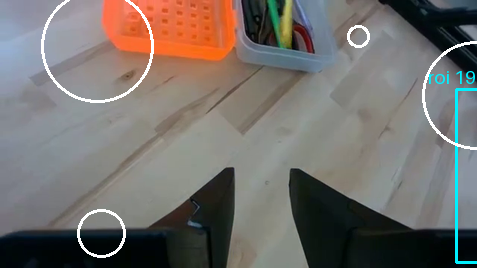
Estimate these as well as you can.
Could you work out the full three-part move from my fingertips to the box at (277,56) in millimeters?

right by 33 mm; up by 46 mm; forward by 202 mm

